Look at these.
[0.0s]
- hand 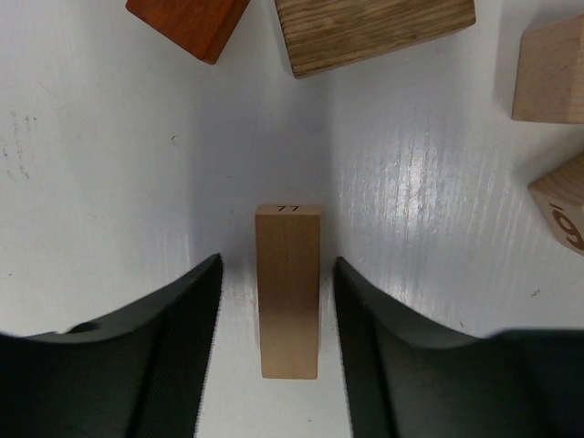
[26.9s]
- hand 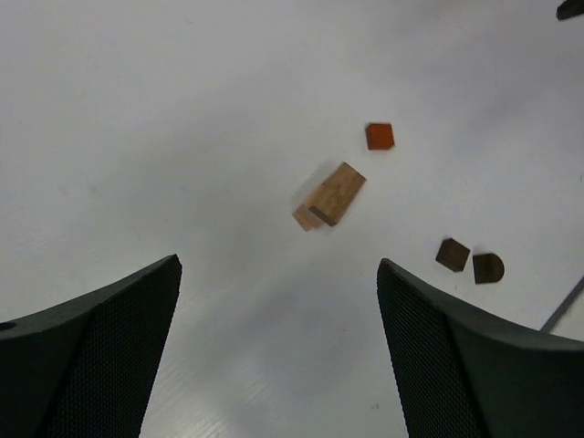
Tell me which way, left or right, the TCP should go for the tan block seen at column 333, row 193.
right

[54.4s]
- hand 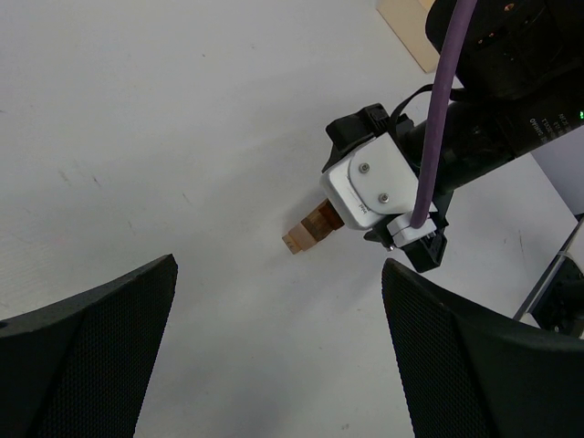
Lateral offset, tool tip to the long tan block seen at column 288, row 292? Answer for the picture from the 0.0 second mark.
right 0.5 cm

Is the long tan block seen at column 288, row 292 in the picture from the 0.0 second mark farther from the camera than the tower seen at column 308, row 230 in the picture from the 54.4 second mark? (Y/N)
N

